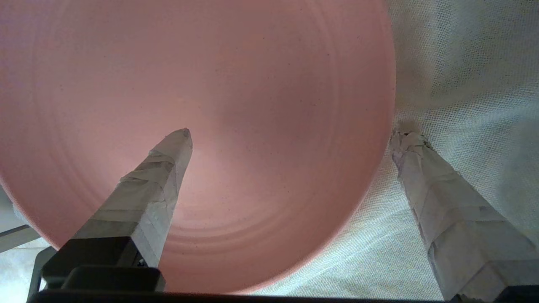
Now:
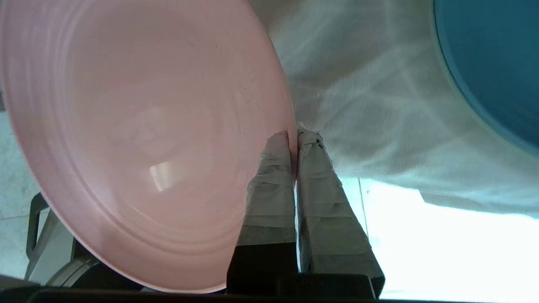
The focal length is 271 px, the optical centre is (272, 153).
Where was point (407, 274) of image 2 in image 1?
out of view
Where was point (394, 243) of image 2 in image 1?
out of view
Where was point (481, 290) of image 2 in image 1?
out of view
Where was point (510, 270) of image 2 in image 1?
out of view
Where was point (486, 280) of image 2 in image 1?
out of view
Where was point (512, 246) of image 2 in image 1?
out of view
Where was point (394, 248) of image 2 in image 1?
out of view
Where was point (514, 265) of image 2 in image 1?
out of view
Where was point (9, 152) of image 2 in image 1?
hidden
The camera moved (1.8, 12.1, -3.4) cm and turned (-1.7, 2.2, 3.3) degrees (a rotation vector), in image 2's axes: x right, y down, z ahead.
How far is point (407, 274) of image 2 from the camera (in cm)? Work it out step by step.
Match in image 1: out of view, so can't triangulate
Depth by eye ≈ 64.5 cm
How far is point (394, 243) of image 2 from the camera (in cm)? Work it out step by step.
Match in image 1: out of view, so can't triangulate
Depth by eye ≈ 63.9 cm
